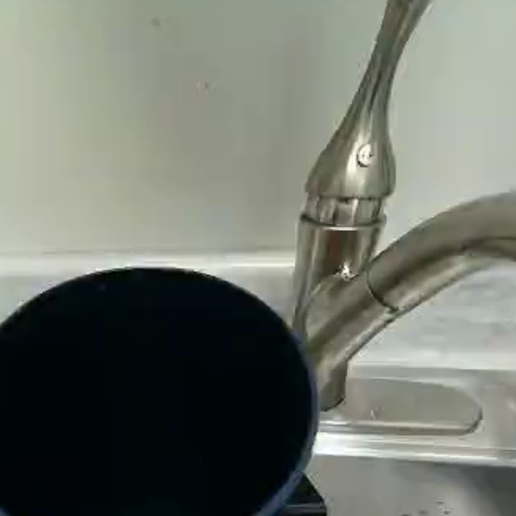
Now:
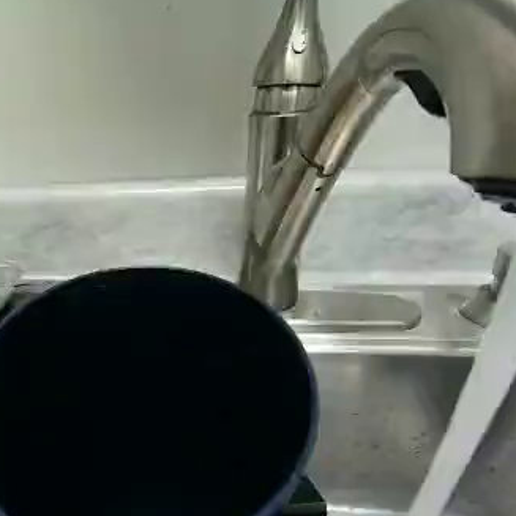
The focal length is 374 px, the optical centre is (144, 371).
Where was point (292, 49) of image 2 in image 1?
[356, 161]
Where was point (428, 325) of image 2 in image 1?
[485, 432]
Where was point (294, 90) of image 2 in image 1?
[354, 203]
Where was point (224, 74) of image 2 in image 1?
[264, 150]
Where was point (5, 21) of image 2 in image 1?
[30, 95]
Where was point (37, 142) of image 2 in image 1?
[61, 213]
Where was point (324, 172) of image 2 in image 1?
[394, 311]
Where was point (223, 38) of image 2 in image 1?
[264, 115]
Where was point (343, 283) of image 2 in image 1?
[387, 361]
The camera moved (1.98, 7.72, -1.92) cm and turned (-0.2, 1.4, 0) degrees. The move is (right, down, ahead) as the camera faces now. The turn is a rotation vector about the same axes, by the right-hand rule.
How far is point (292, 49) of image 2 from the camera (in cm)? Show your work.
Same point in image 1: (356, 161)
Lens distortion: too large to triangulate
Depth by eye: about 21.6 cm
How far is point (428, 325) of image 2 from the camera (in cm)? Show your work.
Same point in image 1: (485, 432)
Lens distortion: too large to triangulate
Depth by eye: about 30.2 cm
